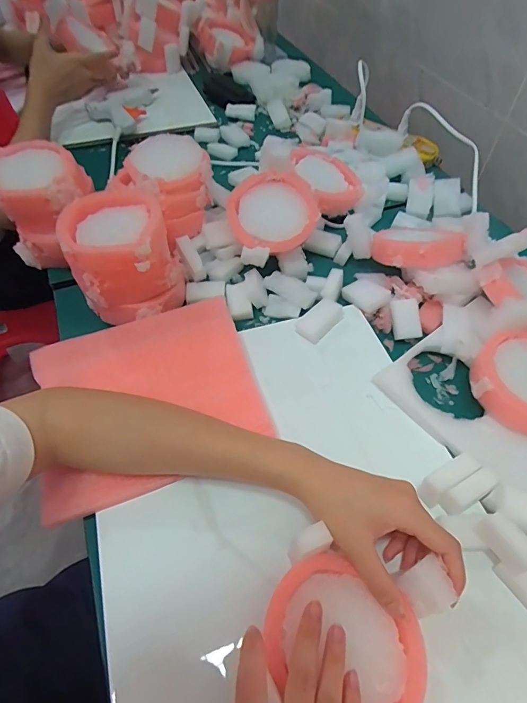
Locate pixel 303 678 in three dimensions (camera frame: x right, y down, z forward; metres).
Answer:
(0.023, 0.187, 0.235)

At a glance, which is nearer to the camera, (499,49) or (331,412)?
(331,412)

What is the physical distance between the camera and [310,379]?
0.416 m

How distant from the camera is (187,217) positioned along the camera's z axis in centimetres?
48.4

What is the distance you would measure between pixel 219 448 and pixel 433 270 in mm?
302

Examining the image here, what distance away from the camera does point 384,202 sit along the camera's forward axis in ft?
1.893

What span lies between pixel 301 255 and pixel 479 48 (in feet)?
1.814

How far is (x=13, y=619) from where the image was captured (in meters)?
0.411

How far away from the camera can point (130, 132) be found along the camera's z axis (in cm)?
68.8

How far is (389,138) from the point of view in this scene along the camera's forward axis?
0.643 m

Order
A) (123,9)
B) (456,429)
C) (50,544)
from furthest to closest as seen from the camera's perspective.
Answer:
1. (50,544)
2. (123,9)
3. (456,429)

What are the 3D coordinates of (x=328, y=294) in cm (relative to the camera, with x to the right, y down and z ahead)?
(7.2, -6.3, 45.9)

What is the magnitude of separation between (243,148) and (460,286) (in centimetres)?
43.3

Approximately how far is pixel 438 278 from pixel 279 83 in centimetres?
59.5

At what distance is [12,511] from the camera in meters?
1.062

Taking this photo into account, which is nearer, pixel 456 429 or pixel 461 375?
pixel 456 429

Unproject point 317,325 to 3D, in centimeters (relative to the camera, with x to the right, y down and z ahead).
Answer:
(5.8, -2.7, 43.8)

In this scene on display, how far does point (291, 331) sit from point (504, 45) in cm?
62.3

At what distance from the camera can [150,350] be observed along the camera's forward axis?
0.404 meters

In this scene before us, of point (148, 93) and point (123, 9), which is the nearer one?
point (148, 93)

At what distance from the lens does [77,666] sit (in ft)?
1.293

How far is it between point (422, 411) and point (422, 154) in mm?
465

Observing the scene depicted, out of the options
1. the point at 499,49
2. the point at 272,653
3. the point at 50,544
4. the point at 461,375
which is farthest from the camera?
the point at 50,544
